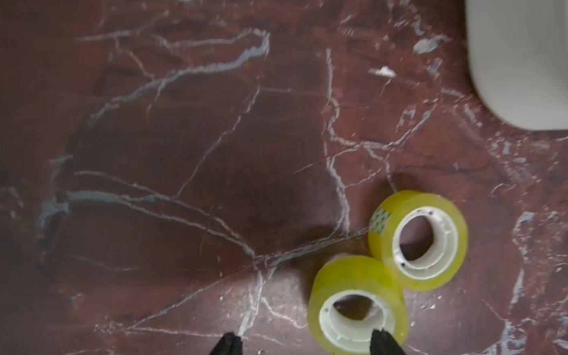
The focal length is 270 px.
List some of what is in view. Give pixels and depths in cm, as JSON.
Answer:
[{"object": "bench", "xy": [127, 115], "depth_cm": 13.9}]

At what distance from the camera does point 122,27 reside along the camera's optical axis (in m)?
0.14

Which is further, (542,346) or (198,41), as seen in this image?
(542,346)

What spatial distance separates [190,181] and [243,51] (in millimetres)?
67

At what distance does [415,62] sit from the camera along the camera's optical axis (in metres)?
0.15

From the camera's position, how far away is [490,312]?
157 millimetres

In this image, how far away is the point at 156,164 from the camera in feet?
0.46

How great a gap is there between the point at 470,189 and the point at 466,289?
0.06m

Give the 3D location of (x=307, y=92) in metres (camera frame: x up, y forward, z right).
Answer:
(0.041, 0.144, 0.013)

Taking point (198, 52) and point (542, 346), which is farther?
point (542, 346)

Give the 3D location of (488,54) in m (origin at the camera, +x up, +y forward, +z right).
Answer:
(0.055, 0.125, 0.098)

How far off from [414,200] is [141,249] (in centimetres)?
14.0

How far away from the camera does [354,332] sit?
13.1 cm

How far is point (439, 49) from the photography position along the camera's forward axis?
0.481ft

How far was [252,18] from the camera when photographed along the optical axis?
0.14m

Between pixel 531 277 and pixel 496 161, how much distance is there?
0.07m

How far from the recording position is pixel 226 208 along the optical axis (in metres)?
0.14
